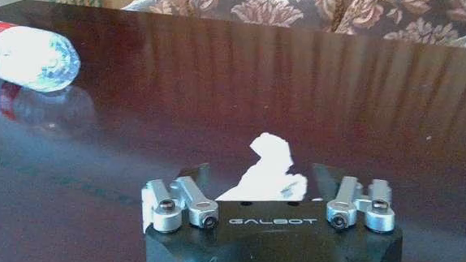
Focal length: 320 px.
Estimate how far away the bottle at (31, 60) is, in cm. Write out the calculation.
Actual size ≈ 6.3 cm
Endpoints: (26, 87), (38, 29)
Size in pixels = sqrt((38 - 26)^2 + (87 - 29)^2) = 59 px
Depth = focal length * actual size / size in pixels = 320 * 6.3 / 59 = 34.2 cm
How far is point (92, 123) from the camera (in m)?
0.296
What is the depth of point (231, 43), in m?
0.451
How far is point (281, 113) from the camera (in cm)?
30.5
